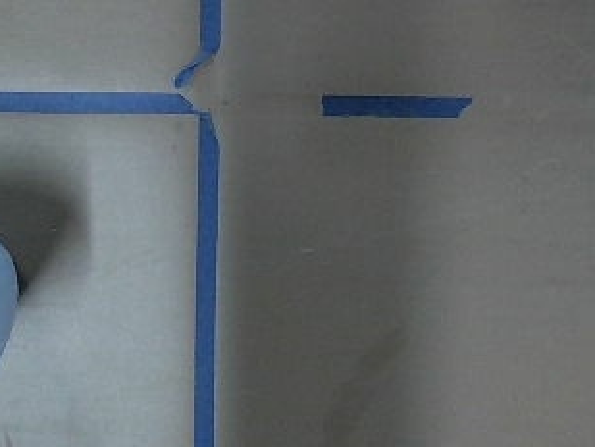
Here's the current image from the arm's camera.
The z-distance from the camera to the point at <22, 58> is 42.5 centimetres.
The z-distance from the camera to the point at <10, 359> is 46.1 centimetres.
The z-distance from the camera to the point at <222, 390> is 47.3 centimetres.
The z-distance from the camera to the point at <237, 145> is 44.4 centimetres.
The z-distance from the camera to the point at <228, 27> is 43.1 centimetres.
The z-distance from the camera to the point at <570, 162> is 46.0 centimetres.
